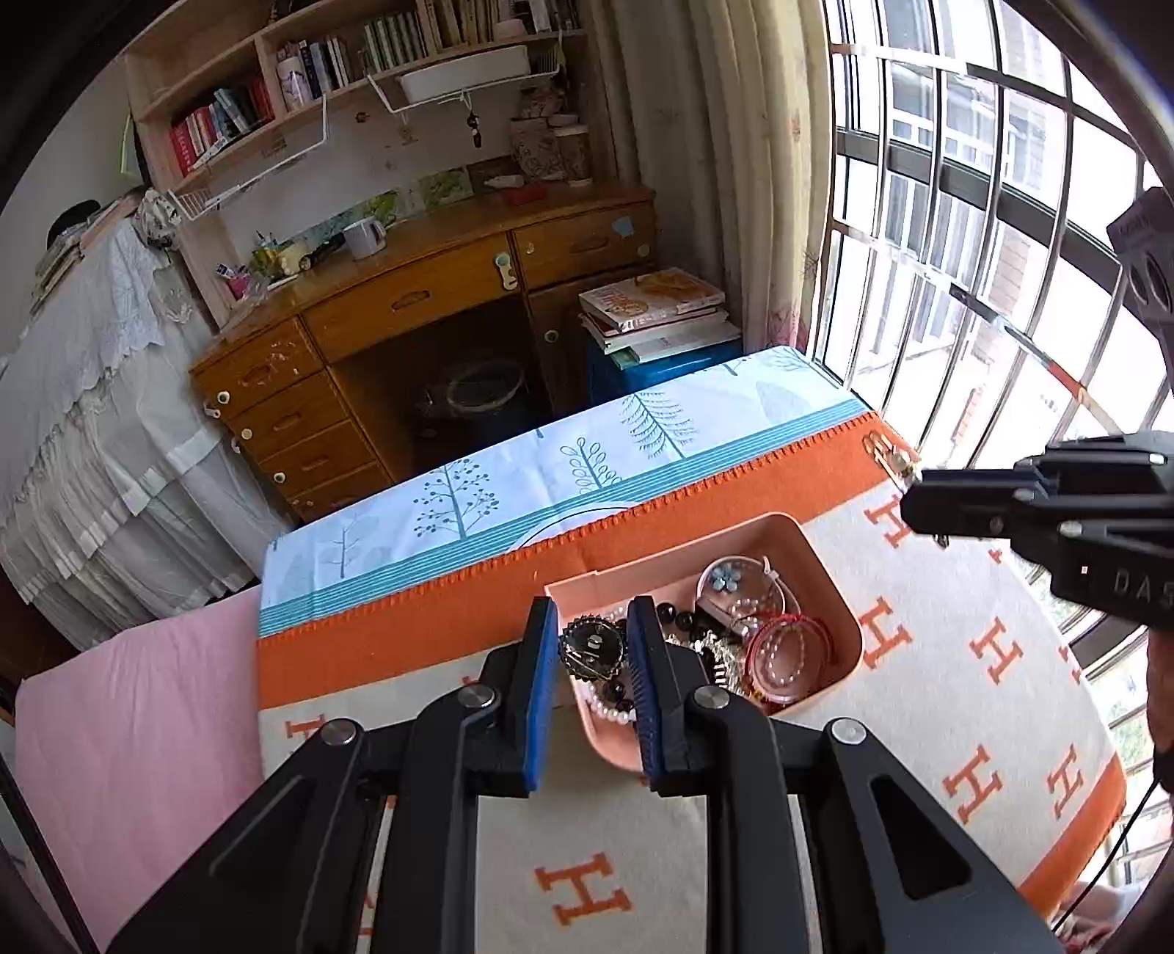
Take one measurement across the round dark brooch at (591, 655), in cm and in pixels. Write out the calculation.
True span ≈ 1.9 cm
Endpoints: (591, 616), (591, 681)
Span in pixels = 681 − 616 = 65 px
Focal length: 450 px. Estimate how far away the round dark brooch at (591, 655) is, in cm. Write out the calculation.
Distance = focal length × true span ÷ span in pixels = 450 × 1.9 ÷ 65 = 13.2 cm
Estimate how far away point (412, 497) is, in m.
0.43
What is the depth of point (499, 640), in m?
0.32
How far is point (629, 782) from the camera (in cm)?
24.2
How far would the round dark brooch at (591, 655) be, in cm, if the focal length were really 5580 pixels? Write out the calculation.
Distance = focal length × true span ÷ span in pixels = 5580 × 1.9 ÷ 65 = 163.1 cm
